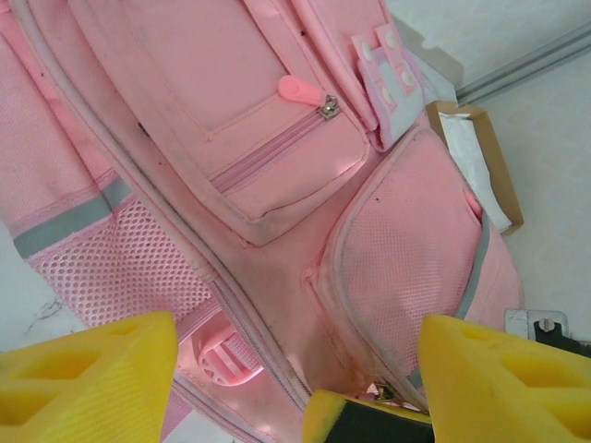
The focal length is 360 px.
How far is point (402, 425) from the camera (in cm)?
13.3
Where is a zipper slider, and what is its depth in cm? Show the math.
Location: (294, 89)
Opposite edges: (278, 82), (338, 111)
Size in pixels = sqrt((338 - 278)^2 + (111 - 82)^2) = 67 px
True size: about 4.0 cm
Distance = focal length * true size / size in pixels = 360 * 4.0 / 67 = 21.5 cm
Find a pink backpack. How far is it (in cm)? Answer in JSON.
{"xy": [228, 165], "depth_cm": 16.7}
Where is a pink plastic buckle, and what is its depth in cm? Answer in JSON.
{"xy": [218, 360], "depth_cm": 17.5}
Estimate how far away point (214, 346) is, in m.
0.174
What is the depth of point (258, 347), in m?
0.154
